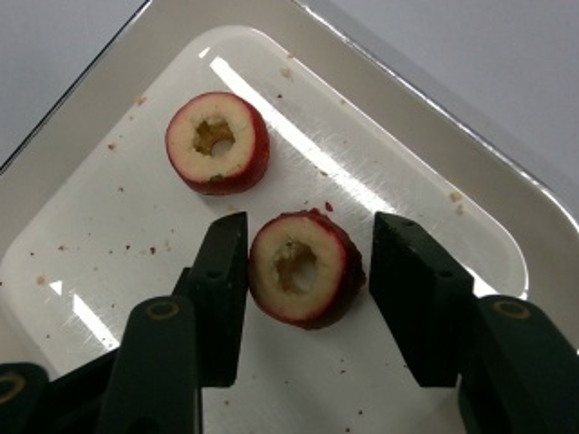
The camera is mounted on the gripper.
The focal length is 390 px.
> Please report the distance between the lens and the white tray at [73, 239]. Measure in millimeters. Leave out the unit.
135
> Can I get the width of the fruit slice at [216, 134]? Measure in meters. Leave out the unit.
0.029
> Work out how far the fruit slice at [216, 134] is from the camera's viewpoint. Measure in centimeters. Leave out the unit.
11.8
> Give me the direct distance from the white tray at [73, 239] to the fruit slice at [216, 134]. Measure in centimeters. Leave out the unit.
6.4
